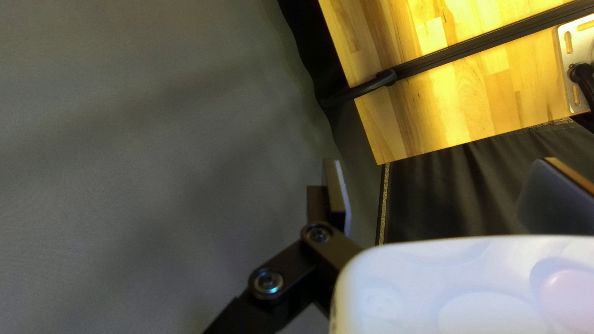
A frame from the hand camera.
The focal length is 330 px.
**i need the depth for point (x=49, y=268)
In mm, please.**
~219 mm

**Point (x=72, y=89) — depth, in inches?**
~10.6 in

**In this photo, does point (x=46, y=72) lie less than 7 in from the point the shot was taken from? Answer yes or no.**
no

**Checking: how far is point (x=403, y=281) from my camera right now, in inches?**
~2.7 in

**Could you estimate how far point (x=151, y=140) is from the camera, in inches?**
~12.4 in

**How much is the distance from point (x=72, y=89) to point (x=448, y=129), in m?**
~0.525 m

